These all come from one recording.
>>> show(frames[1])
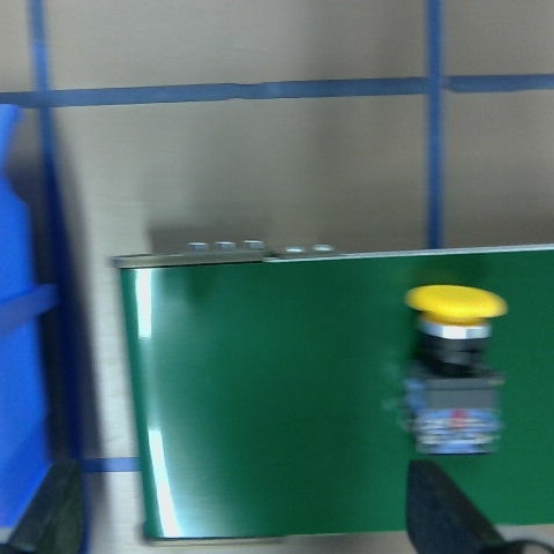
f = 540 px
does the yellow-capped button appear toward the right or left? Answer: right
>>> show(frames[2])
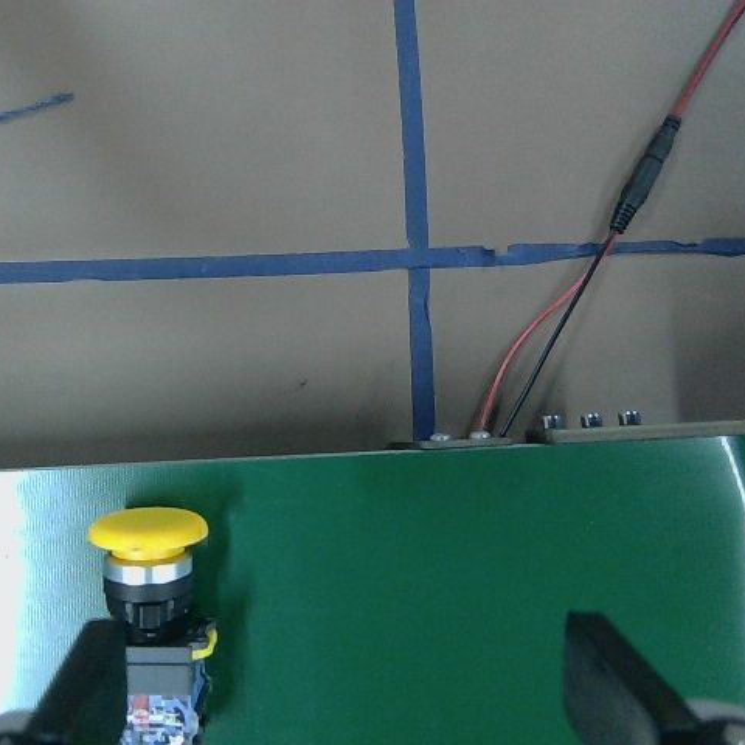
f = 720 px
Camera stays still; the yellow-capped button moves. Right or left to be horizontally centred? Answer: right
